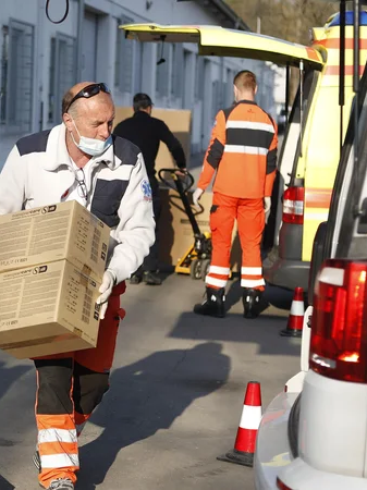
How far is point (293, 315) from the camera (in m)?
9.438
